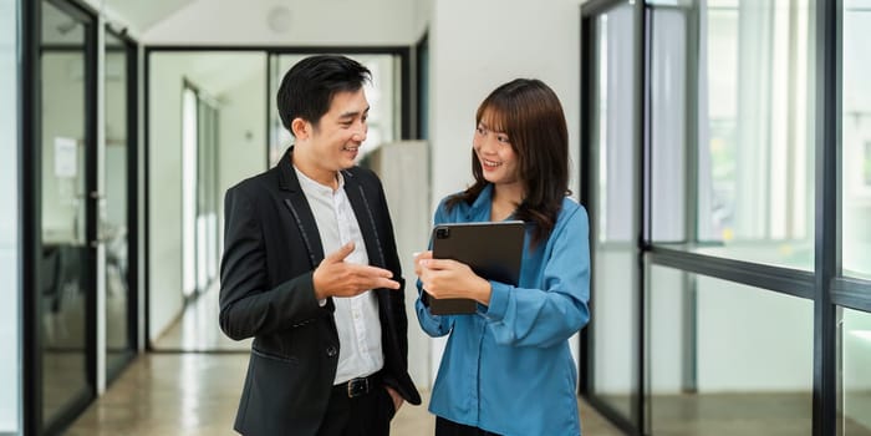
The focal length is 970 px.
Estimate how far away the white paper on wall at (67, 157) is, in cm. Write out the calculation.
Edges: (65, 137), (65, 177)
Actual size ~ 21.3 cm
Apparent size = 177 - 137 = 40 px
Distance = focal length * actual size / apparent size = 970 * 21.3 / 40 = 516.5 cm
